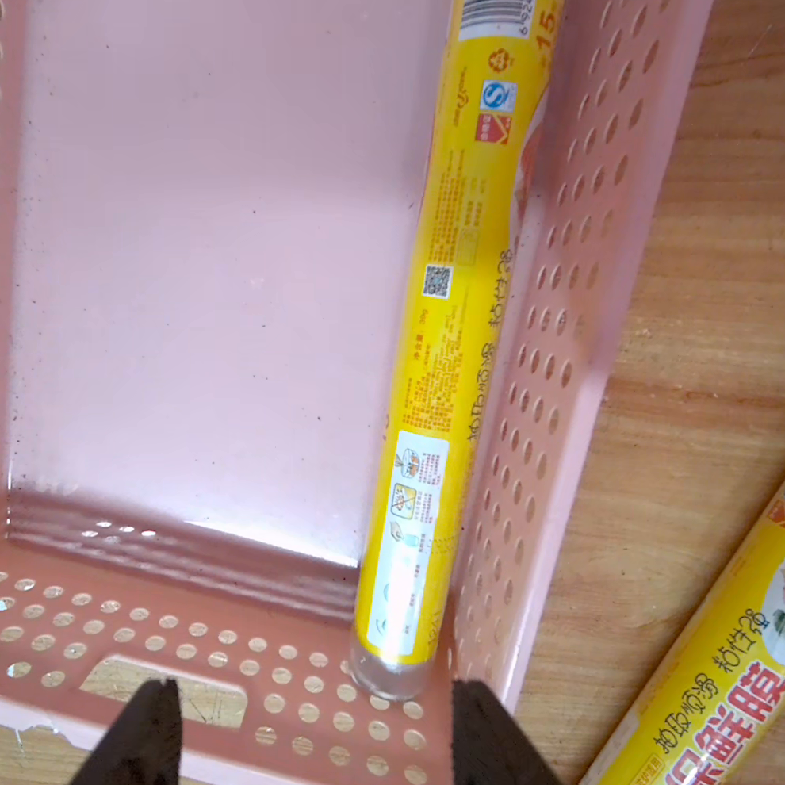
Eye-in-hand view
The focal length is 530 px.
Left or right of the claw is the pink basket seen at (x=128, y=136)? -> left
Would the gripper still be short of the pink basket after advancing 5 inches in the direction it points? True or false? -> true
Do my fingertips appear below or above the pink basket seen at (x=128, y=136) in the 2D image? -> below
